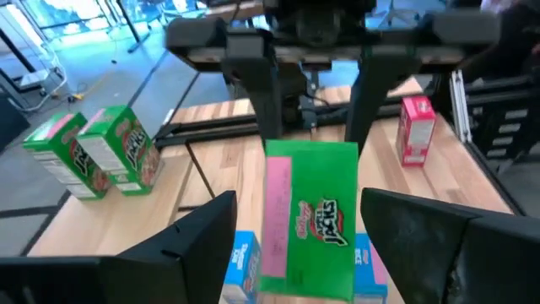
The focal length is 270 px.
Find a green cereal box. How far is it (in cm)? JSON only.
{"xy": [51, 144], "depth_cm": 35.3}
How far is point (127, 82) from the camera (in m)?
3.290
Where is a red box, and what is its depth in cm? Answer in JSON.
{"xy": [417, 122], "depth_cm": 48.2}
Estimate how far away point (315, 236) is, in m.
0.121
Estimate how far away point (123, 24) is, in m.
4.666
